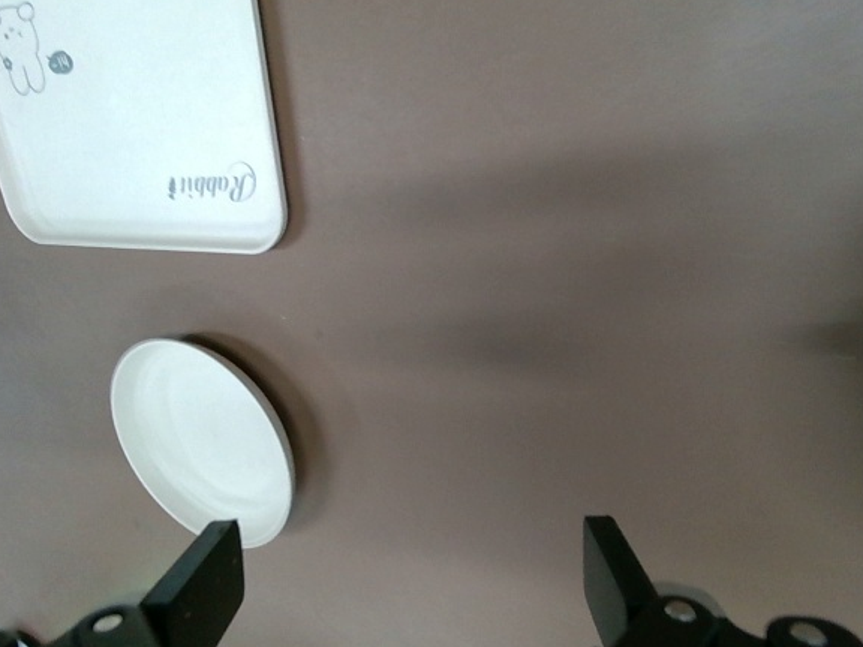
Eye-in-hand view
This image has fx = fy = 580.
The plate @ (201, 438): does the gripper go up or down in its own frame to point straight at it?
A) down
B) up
A)

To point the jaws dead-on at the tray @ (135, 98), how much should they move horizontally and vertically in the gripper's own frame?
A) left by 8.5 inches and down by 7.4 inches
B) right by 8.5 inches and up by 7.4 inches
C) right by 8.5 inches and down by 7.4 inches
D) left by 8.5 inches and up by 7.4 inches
D)

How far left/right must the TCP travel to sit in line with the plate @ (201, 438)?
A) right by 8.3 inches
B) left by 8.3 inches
B)

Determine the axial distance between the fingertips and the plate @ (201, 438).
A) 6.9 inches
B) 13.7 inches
B)

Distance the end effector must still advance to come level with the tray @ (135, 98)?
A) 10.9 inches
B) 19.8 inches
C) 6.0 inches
A)

